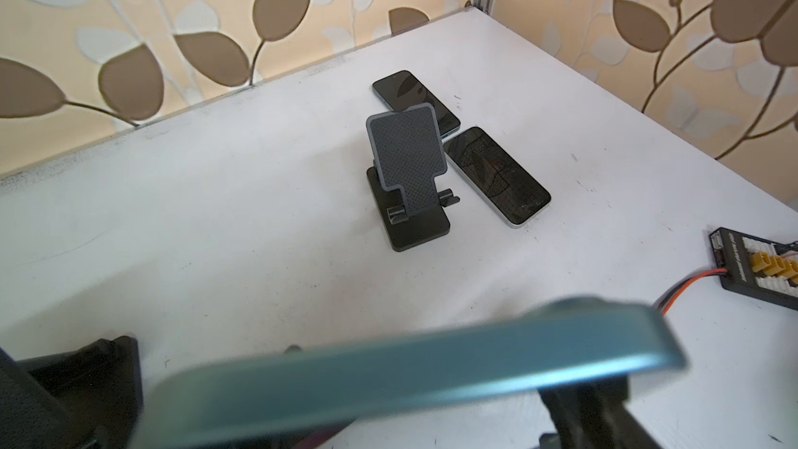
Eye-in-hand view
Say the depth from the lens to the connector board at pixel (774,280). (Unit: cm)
about 33.7 centimeters
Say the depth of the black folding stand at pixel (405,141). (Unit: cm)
about 30.4 centimeters
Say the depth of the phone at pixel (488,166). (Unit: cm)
about 41.6 centimeters
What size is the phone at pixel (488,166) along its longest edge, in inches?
about 5.6 inches
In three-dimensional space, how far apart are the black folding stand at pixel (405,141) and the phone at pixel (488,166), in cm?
about 15.0 centimeters
